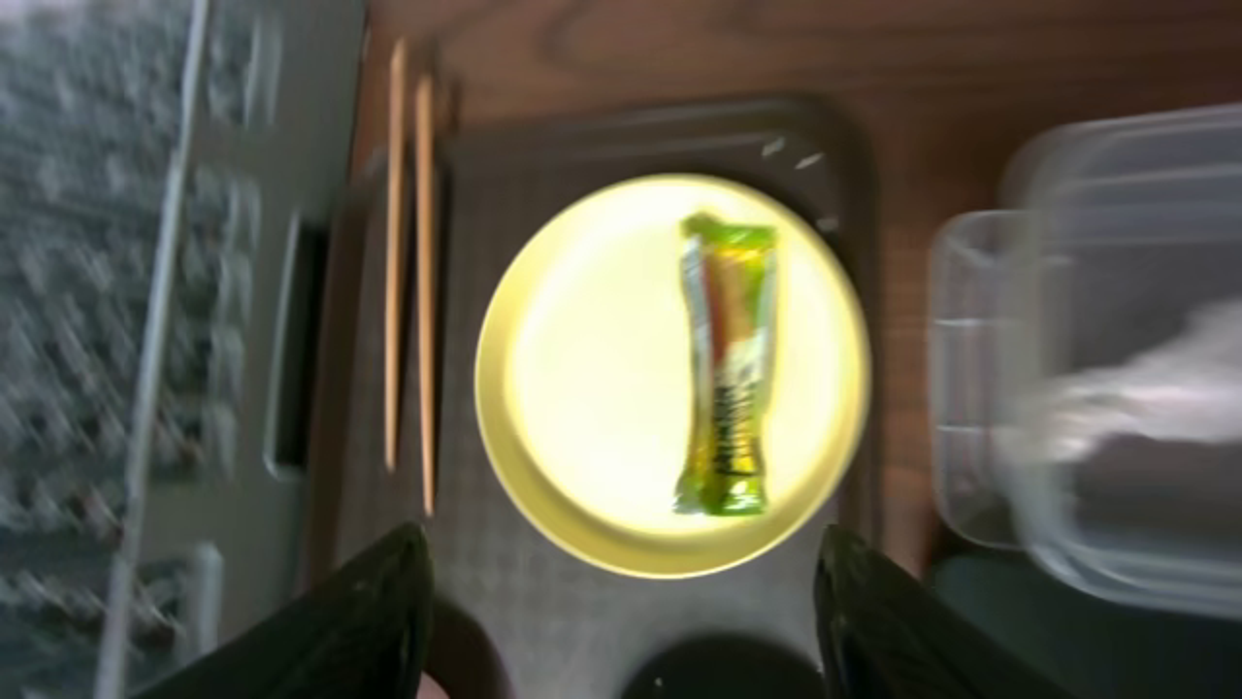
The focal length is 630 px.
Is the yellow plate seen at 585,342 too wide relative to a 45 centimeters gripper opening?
nope
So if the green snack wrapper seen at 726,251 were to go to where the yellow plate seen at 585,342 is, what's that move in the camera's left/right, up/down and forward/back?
left: 6.7 centimeters, down: 4.2 centimeters and forward: 3.0 centimeters
